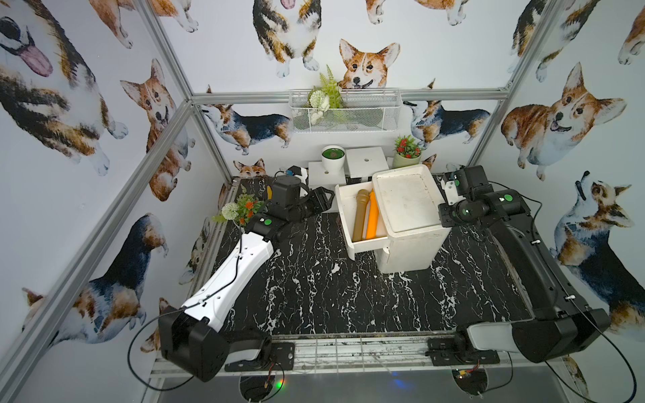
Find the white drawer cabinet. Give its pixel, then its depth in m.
(407, 202), 0.832 m
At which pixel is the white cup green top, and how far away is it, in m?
(333, 157), 0.988 m
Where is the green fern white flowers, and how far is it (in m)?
(328, 94), 0.826 m
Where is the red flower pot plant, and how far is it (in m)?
(407, 151), 0.951 m
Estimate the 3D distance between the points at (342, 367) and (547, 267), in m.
0.60
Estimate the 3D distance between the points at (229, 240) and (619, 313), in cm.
120.5
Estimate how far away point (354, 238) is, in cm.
81.4
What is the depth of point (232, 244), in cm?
100.8
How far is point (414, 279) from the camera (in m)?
0.91
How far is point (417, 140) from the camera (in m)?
1.13
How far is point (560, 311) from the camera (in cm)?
39.8
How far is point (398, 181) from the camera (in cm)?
89.5
